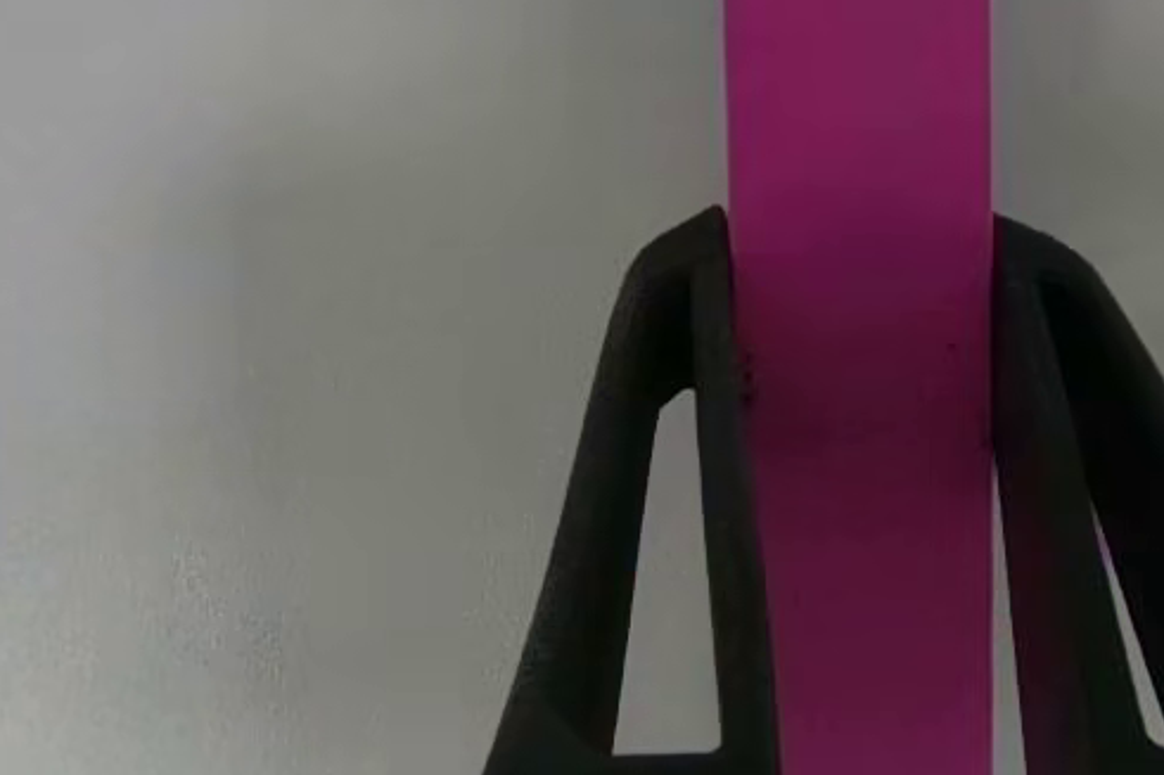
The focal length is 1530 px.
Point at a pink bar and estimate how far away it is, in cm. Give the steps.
Location: (856, 84)
Edge pixels: (734, 269), (992, 262)
Size in pixels = √((992 - 734)² + (269 - 262)²) = 258 px
Physical size ≈ 1.9 cm
Depth = focal length · physical size / size in pixels = 1530 · 1.9 / 258 = 11.3 cm
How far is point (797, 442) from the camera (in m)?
0.12
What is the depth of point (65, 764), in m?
0.14
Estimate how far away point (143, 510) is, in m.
0.14
